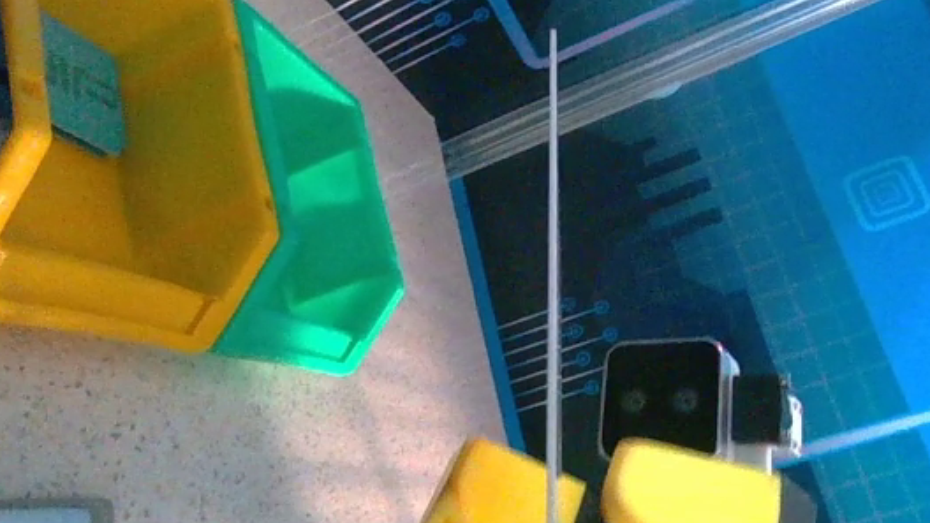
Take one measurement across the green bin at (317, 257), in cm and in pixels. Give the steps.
Actual span ~ 18.2 cm
Edges: (305, 369), (323, 73)
Span in pixels = sqrt((323 - 305)**2 + (369 - 73)**2) = 297 px
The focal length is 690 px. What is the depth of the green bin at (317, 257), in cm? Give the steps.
Depth = focal length * actual span / span in pixels = 690 * 18.2 / 297 = 42.3 cm
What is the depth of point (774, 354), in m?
0.764
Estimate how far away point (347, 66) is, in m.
0.679
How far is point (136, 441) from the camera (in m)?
0.302
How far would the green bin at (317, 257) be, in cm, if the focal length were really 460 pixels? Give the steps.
Depth = focal length * actual span / span in pixels = 460 * 18.2 / 297 = 28.2 cm
